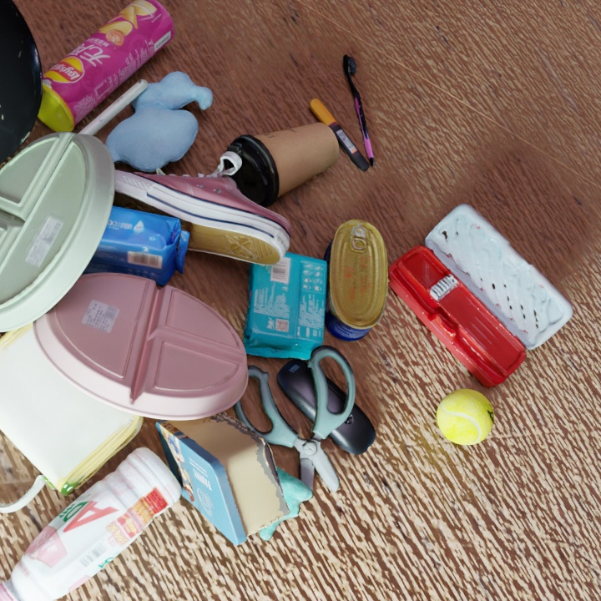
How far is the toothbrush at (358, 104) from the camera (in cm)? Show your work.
Edge pixels: (347, 54), (369, 164)
Physical span across the line of sight ≈ 15.8 cm
Span in the image = √((369 − 347)² + (164 − 54)²) = 112 px
Focal length ≈ 770 px
Distance = focal length × physical span / span in the image = 770 × 15.8 / 112 = 108.6 cm
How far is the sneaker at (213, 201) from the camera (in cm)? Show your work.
Edge pixels: (115, 172), (289, 246)
Physical span across the line of sight ≈ 21.9 cm
Span in the image = √((289 − 115)² + (246 − 172)²) = 189 px
Distance = focal length × physical span / span in the image = 770 × 21.9 / 189 = 89.2 cm
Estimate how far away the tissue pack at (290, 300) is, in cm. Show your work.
Edge pixels: (287, 252), (287, 358)
Physical span across the line of sight ≈ 12.5 cm
Span in the image = 358 − 252 = 106 px
Distance = focal length × physical span / span in the image = 770 × 12.5 / 106 = 90.8 cm
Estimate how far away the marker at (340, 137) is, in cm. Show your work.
Edge pixels: (311, 100), (367, 170)
Physical span across the line of sight ≈ 12.3 cm
Span in the image = √((367 − 311)² + (170 − 100)²) = 90 px
Distance = focal length × physical span / span in the image = 770 × 12.3 / 90 = 105.2 cm
